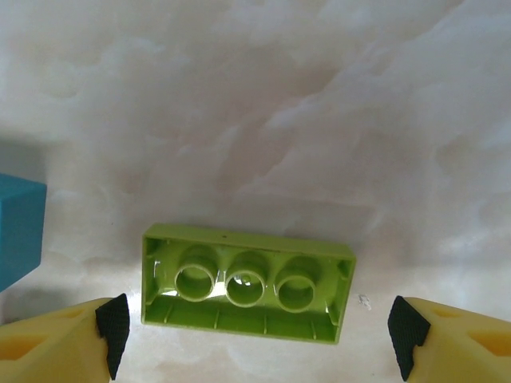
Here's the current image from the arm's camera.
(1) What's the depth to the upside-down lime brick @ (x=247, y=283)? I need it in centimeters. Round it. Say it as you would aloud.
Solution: eleven centimetres
